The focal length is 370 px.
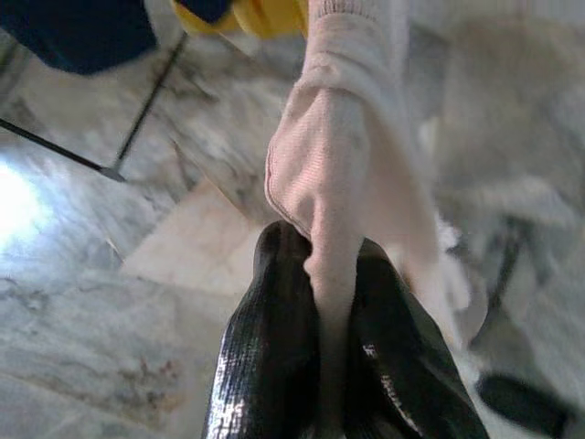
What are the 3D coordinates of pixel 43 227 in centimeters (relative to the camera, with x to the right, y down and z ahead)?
(-71.2, 2.4, 103.6)

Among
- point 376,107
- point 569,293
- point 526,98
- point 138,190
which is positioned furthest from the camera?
point 138,190

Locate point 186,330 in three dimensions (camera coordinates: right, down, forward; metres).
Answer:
(-0.235, 0.244, 0.802)

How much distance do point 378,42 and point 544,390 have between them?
27.35 inches

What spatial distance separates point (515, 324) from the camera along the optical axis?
62.0cm

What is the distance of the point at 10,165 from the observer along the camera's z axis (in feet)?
3.824

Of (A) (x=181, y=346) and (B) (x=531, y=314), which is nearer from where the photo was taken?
(B) (x=531, y=314)

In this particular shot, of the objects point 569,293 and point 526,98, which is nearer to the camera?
point 569,293

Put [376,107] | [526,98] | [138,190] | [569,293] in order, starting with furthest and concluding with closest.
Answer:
[138,190] → [526,98] → [569,293] → [376,107]

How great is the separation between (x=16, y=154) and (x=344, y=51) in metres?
1.419

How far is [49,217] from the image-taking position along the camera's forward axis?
1039 millimetres

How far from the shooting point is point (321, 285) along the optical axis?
0.064 meters

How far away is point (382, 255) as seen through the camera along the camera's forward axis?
69mm

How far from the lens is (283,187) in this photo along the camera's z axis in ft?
0.267

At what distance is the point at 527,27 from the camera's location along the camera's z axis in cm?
85.0

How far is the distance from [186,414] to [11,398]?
0.508 m

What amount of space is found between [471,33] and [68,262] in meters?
1.163

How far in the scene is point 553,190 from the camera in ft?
2.177

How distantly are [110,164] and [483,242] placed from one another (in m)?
0.945

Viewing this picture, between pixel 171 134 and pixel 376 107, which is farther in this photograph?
pixel 171 134

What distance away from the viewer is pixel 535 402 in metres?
0.562

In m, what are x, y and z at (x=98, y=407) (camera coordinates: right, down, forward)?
(-0.442, 0.424, 0.823)

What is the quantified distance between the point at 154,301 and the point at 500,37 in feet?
3.324
